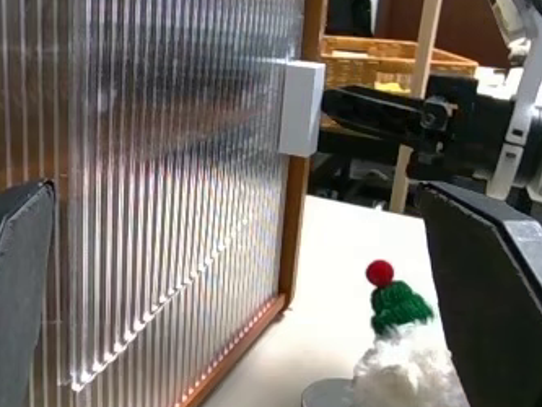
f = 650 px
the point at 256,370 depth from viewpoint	15.8 inches
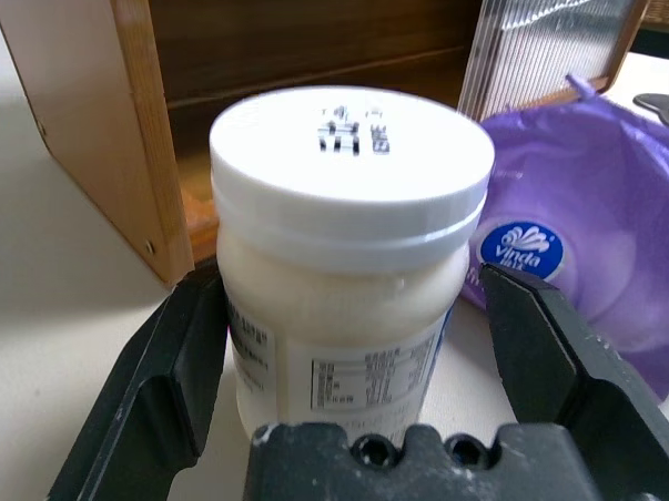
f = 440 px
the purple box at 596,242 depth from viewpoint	5.4 inches
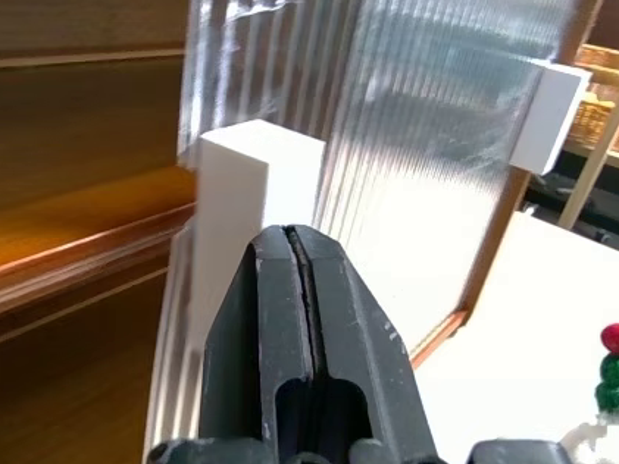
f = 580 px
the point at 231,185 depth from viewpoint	4.7 inches
